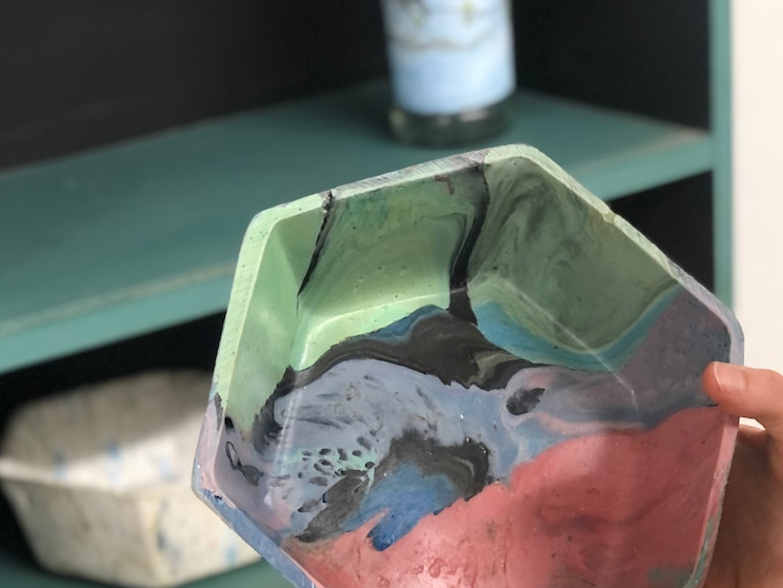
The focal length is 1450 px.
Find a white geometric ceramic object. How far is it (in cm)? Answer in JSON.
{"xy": [117, 483], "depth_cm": 82.9}
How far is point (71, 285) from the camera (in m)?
0.67
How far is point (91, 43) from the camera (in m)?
0.83
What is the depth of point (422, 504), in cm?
59.8
